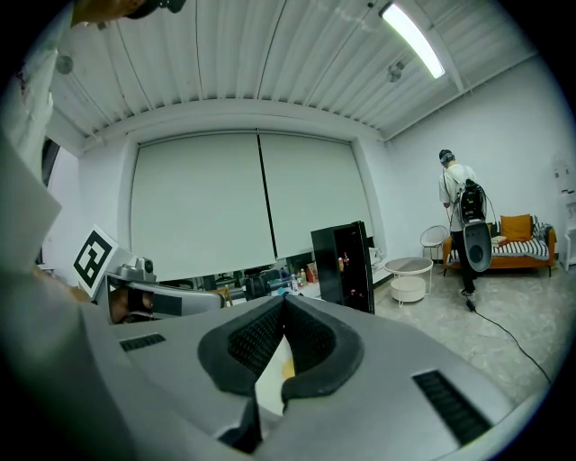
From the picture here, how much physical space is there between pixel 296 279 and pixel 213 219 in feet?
3.858

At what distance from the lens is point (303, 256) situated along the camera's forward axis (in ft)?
6.876

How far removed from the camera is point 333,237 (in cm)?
115.1

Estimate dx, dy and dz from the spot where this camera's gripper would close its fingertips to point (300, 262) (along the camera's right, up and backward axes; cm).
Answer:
(20.5, -50.0, -193.3)

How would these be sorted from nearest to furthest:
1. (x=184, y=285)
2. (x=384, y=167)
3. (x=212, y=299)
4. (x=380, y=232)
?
(x=212, y=299), (x=184, y=285), (x=380, y=232), (x=384, y=167)

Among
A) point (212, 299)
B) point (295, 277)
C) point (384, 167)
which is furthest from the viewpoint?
point (384, 167)

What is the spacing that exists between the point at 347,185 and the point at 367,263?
1.372 m

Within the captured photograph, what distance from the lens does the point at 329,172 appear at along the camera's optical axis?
78.65 inches

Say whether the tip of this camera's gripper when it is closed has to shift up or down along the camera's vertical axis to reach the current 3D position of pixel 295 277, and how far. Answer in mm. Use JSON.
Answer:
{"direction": "down", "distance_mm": 548}

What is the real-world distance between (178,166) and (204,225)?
855 millimetres

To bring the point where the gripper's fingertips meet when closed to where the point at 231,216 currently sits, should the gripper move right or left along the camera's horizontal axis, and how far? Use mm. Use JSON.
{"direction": "left", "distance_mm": 628}

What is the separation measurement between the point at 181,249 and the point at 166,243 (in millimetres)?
193

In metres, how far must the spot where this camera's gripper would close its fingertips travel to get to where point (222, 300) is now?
0.087

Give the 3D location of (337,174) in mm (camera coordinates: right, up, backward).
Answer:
(822, 847, -2050)

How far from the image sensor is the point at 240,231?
4.926 ft

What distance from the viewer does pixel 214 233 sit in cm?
140.8

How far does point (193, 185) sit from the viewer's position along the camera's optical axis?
1385 mm

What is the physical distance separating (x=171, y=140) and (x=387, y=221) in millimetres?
3508

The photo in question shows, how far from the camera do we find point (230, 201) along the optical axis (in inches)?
59.33

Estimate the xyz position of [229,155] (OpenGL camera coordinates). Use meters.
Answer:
(-0.748, 0.916, -1.558)

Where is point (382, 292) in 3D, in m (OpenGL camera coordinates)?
(1.380, -0.949, -1.612)

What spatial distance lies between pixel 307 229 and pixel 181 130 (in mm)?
2162

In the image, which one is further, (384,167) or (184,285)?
(384,167)

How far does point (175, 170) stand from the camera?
4.342 ft

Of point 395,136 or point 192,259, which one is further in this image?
point 395,136

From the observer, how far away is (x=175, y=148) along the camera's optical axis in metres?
1.334

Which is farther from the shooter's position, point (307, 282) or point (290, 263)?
point (290, 263)
